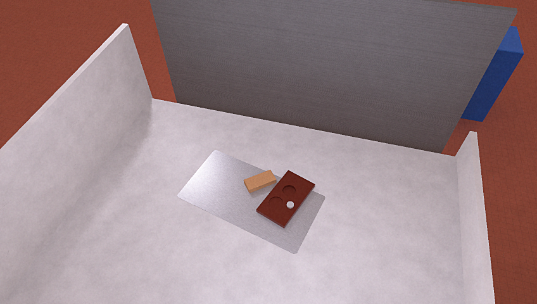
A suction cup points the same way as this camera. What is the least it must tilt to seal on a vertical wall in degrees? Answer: 50
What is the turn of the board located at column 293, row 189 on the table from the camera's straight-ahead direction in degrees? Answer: 35
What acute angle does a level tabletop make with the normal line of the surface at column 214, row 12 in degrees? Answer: 0
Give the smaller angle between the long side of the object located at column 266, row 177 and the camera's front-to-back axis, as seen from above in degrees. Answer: 65
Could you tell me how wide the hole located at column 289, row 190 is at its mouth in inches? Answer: 1.6
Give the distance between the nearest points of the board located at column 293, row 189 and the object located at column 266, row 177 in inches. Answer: 0.3
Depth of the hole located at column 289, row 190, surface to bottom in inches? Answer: 0.4
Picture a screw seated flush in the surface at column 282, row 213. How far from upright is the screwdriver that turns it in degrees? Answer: 0
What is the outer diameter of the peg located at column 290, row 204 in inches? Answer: 0.9
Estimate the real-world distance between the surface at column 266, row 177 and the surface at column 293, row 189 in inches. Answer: 3.7
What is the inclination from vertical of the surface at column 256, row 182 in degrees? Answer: 90
